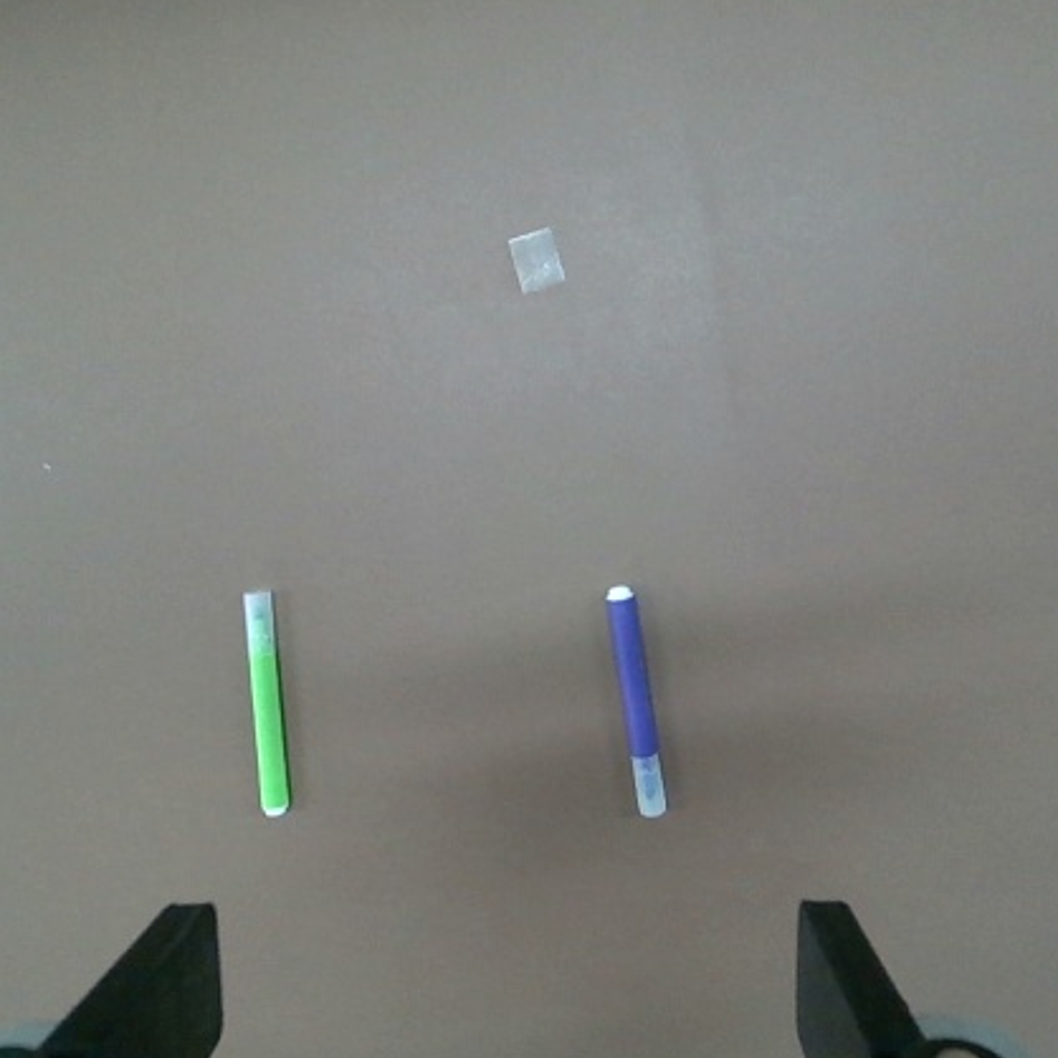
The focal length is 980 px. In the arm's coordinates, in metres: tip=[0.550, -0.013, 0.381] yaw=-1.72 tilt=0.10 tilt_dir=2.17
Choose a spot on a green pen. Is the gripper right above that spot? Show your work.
Green pen: pixel (256, 601)
Going straight down, the gripper lands at: (605, 557)
Offset right in the image ≈ -0.198 m
Offset up in the image ≈ -0.023 m
Image right, in the arm's axes = (cos(yaw), sin(yaw)) = (cos(-1.72), sin(-1.72)) = (-0.149, -0.989)
Image up, in the arm's axes = (-sin(yaw), cos(yaw)) = (0.989, -0.149)
Move = offset right * image right + offset up * image up = -0.198 * (-0.149, -0.989) + (-0.023) * (0.989, -0.149) = (0.007, 0.199) m
New position = tip + move = (0.550, -0.013) + (0.007, 0.199) = (0.557, 0.186) m
Distance to move = sqrt(0.007^2 + 0.199^2) = 0.199 m
Lined up (within 0.02 m)? 0.199 >= 0.02, so no
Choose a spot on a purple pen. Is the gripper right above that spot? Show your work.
Purple pen: pixel (623, 606)
Going straight down, the gripper lands at: (605, 557)
Offset right in the image ≈ 0.010 m
Offset up in the image ≈ -0.027 m
Image right, in the arm's axes = (cos(yaw), sin(yaw)) = (cos(-1.72), sin(-1.72)) = (-0.149, -0.989)
Image up, in the arm's axes = (-sin(yaw), cos(yaw)) = (0.989, -0.149)
Move = offset right * image right + offset up * image up = 0.010 * (-0.149, -0.989) + (-0.027) * (0.989, -0.149) = (-0.028, -0.006) m
New position = tip + move = (0.550, -0.013) + (-0.028, -0.006) = (0.522, -0.019) m
Distance to move = sqrt((-0.028)^2 + (-0.006)^2) = 0.029 m
Lined up (within 0.02 m)? 0.029 >= 0.02, so no
